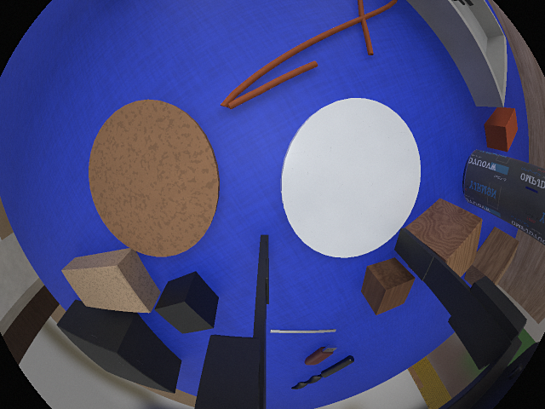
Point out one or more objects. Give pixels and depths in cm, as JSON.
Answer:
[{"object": "block", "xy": [387, 285], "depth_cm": 9.8}, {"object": "plug", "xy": [320, 354], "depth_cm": 14.8}, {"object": "coaster", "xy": [350, 177], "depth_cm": 9.2}]

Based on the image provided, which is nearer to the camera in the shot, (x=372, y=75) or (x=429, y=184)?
(x=372, y=75)

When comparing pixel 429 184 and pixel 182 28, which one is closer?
pixel 182 28

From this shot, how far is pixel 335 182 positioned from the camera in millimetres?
92

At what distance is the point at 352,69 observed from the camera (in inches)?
2.99

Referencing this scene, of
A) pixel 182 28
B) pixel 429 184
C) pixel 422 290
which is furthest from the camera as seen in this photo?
pixel 422 290

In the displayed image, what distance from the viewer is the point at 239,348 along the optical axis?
3.7cm

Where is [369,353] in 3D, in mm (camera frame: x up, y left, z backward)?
(-219, -142, -188)

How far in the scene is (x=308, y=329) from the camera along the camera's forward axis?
0.459ft

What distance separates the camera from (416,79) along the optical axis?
0.254ft

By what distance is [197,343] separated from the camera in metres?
0.139

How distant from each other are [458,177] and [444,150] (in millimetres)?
37

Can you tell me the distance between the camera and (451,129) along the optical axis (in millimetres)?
90

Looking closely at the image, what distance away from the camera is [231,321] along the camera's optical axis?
0.418 ft

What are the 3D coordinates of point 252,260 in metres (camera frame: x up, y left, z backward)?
(-0.033, 0.012, -0.108)

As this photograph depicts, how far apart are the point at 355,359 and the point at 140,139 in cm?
34.1

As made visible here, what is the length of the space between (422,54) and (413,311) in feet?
0.879
